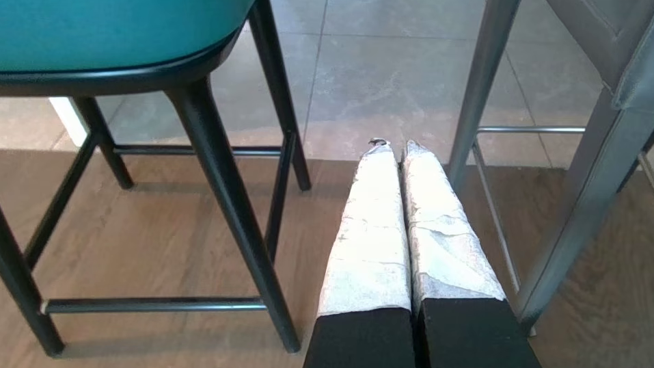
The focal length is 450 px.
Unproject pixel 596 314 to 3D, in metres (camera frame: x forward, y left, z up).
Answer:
(0.775, -0.498, -0.240)

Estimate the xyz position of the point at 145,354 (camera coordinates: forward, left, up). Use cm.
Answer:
(77.2, 30.7, -29.0)

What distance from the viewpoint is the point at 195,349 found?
77.5cm

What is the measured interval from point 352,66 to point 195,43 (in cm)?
104.0

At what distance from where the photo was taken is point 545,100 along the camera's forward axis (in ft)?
3.947

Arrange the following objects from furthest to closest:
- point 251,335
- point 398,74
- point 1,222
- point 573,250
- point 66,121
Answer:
point 398,74
point 66,121
point 251,335
point 1,222
point 573,250

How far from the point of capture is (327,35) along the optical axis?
1479 millimetres

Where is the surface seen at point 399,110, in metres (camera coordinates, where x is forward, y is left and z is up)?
(1.193, -0.201, 0.201)

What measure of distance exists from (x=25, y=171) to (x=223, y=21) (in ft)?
3.039

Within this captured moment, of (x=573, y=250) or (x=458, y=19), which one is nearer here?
(x=573, y=250)

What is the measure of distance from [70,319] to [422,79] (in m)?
1.040

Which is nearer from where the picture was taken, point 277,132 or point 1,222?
point 1,222

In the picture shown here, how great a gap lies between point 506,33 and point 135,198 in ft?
2.686

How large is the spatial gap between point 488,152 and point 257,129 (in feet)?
1.927

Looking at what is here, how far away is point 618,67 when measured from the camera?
34.0 centimetres

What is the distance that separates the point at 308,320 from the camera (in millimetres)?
806

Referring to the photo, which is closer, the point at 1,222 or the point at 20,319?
the point at 1,222

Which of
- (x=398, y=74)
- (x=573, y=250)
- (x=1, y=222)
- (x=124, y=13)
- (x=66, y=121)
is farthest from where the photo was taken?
(x=398, y=74)

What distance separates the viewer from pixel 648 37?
0.303 m

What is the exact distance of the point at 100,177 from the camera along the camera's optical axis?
3.435 ft

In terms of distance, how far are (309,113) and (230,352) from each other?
65.8 cm

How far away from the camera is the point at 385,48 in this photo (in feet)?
4.643

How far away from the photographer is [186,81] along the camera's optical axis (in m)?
0.388
